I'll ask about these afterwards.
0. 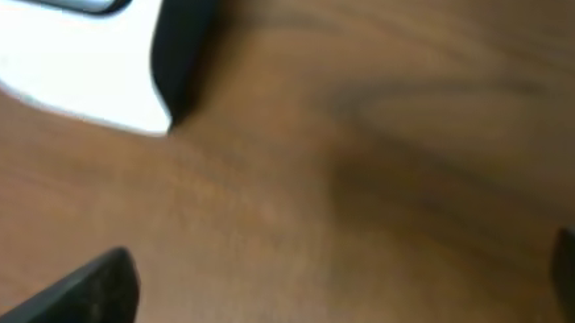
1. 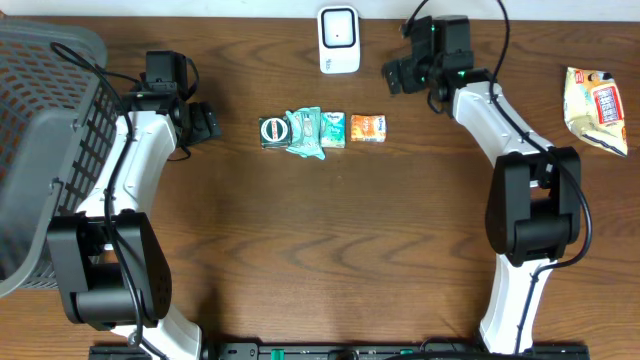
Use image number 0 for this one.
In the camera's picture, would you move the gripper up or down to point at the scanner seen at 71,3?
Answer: up
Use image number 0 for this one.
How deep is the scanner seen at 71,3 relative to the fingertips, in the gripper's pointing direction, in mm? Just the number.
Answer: 95
